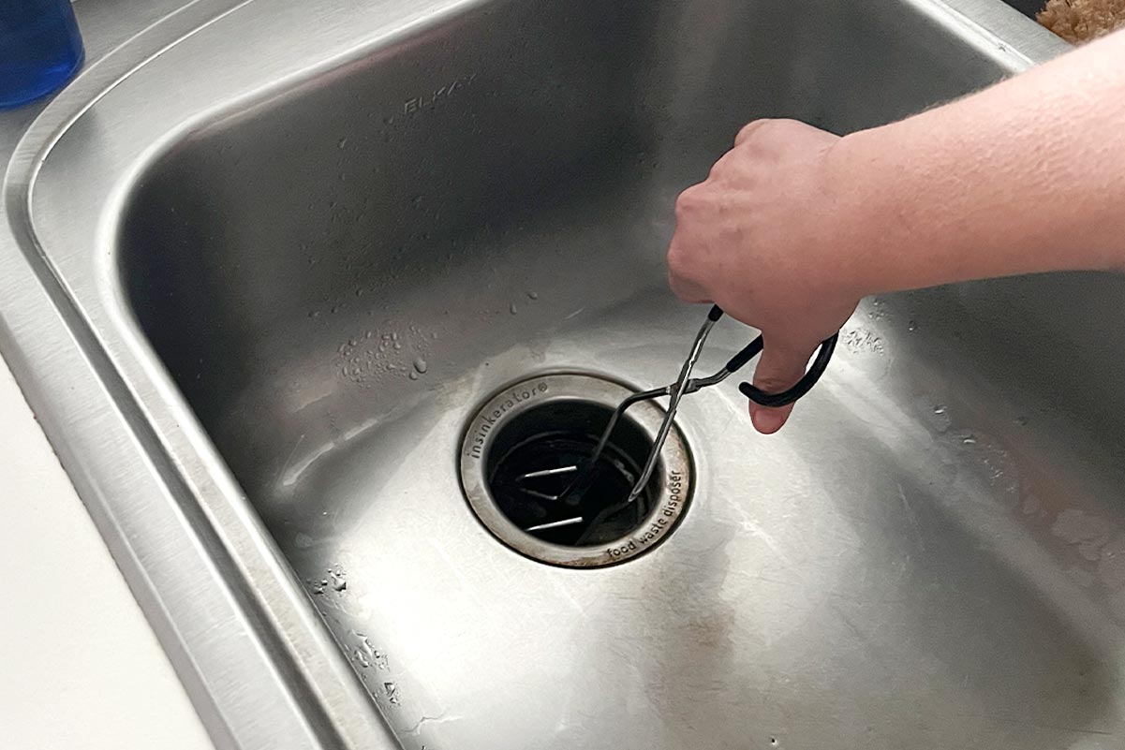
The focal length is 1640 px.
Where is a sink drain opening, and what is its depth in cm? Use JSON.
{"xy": [550, 464], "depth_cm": 81.4}
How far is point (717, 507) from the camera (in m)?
0.777
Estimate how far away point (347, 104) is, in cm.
71.2
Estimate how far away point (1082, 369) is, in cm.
74.6
